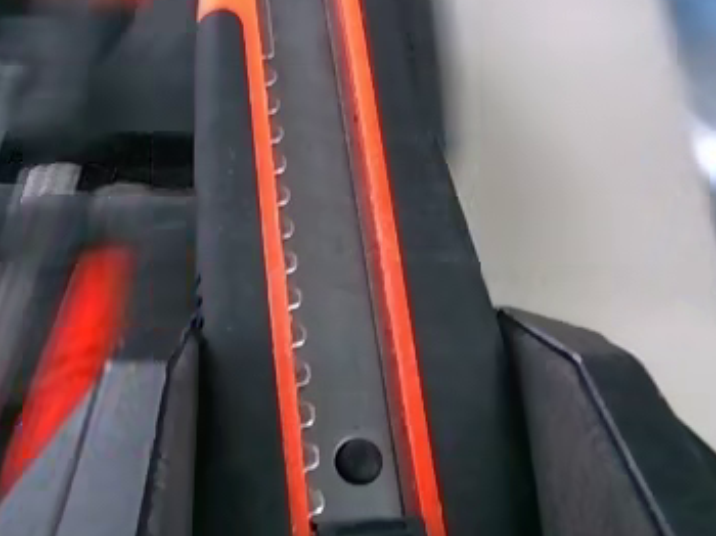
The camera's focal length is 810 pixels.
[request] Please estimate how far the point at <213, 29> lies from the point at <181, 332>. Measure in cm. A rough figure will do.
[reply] 5 cm
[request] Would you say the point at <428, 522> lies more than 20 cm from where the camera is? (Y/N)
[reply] N
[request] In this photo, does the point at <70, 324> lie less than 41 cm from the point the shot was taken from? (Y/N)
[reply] Y
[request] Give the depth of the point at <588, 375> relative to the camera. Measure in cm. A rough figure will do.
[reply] 7 cm
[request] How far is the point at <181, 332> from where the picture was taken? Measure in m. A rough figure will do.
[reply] 0.08 m
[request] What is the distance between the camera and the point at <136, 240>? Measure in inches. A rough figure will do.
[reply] 7 in
